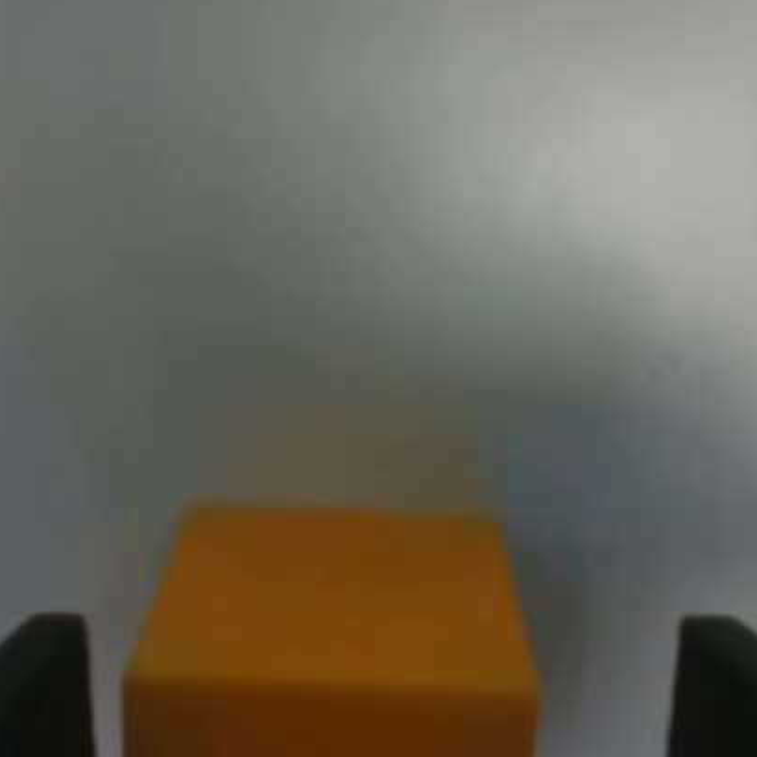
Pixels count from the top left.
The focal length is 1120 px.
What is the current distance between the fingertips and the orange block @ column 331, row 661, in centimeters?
2.3
